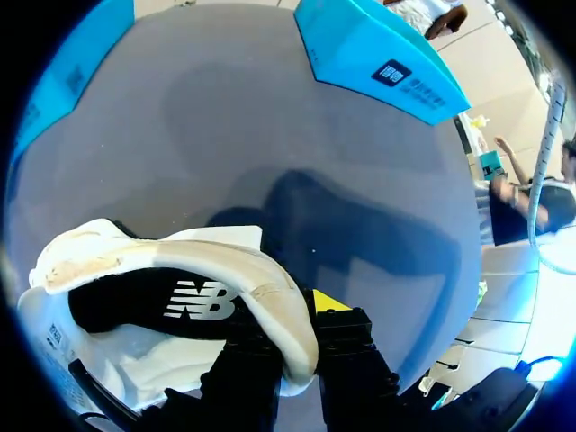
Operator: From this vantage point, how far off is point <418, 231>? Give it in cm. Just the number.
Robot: 28.3
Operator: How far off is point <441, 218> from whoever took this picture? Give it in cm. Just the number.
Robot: 32.5
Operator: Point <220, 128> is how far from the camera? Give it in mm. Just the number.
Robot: 175
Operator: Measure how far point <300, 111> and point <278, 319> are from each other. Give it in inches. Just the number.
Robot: 9.2
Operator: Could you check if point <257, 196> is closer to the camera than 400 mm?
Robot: yes
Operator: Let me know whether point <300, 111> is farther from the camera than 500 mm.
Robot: no
